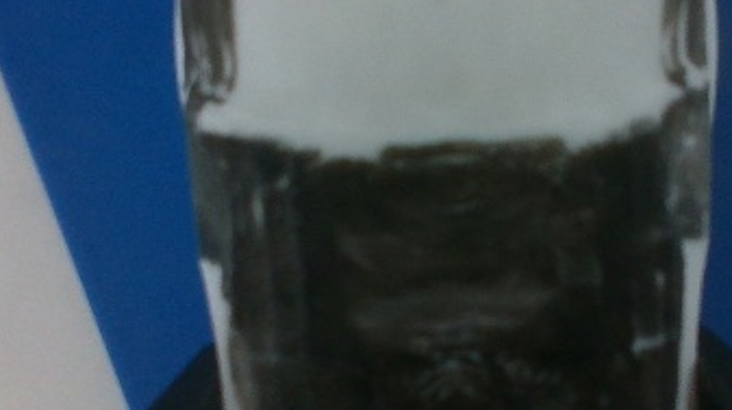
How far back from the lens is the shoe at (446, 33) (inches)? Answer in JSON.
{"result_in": 3.1}
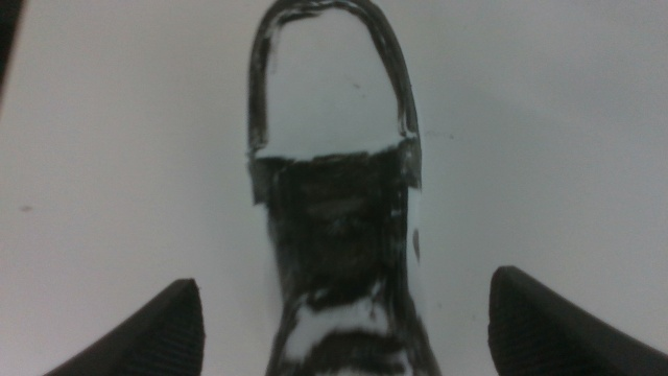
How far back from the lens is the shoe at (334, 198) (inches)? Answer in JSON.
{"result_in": 5.1}
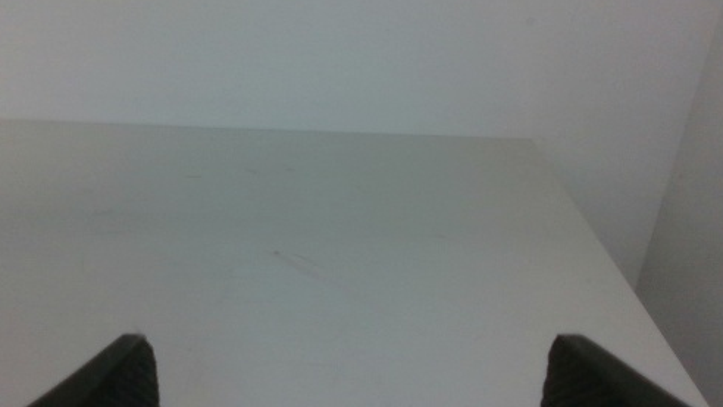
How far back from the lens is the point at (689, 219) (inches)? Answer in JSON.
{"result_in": 26.4}
